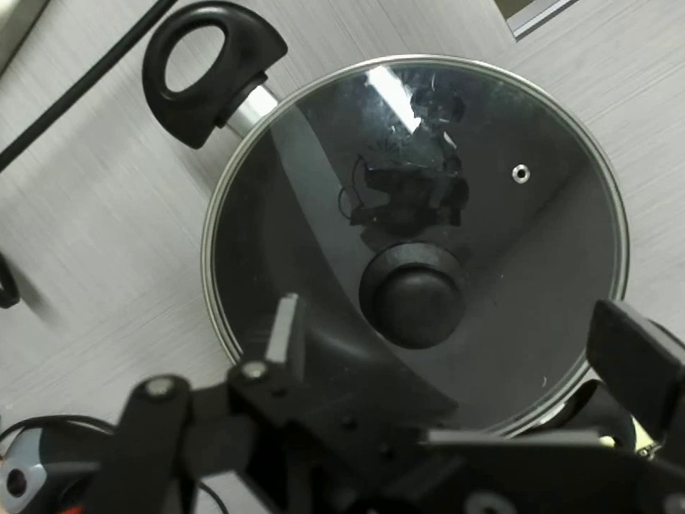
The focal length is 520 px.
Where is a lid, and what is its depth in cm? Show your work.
Location: (417, 205)
Endpoints: (228, 167), (606, 296)
Size in pixels = √((606 − 228)² + (296 − 167)²) = 399 px
Actual size ≈ 23.3 cm
Distance from the camera = focal length × actual size / size in pixels = 520 × 23.3 / 399 = 30.4 cm
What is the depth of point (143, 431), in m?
0.095
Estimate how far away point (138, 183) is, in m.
0.420
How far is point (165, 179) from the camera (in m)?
0.418
